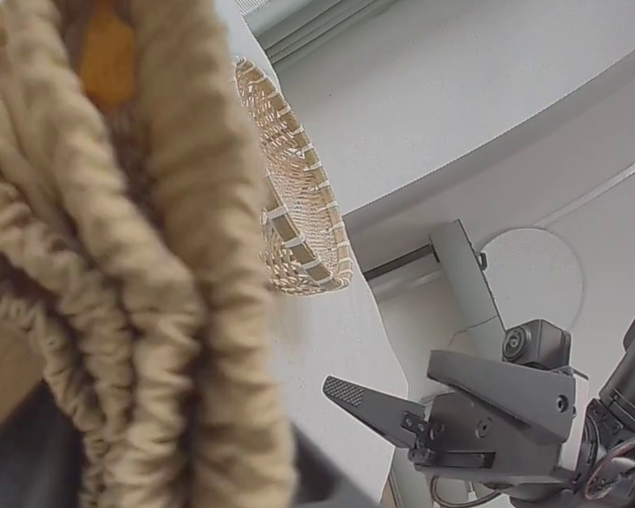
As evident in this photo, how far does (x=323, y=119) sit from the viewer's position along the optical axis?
6.262 ft

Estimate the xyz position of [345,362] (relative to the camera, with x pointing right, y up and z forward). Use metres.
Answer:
(0.044, -0.155, 0.641)

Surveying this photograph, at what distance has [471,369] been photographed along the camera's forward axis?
0.183 metres

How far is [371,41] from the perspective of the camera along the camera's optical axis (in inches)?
71.35

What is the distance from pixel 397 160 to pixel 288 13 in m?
0.799

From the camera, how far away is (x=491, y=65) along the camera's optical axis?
1.770 m

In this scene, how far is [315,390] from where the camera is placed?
49.0 cm

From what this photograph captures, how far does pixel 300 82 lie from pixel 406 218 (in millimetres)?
909

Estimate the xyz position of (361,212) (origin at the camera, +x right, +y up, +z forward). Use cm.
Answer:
(20.9, 19.0, 206.7)

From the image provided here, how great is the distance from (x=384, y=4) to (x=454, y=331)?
1682 mm

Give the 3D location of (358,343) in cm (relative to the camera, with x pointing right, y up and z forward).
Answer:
(7.1, -15.0, 75.2)

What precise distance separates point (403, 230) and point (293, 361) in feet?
6.532

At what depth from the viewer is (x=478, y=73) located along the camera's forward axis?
5.854 ft

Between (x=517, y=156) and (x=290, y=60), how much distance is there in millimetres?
1205

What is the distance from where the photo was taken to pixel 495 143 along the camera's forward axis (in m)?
1.898

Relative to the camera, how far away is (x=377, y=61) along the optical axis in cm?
182.7

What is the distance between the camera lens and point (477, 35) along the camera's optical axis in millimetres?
1750
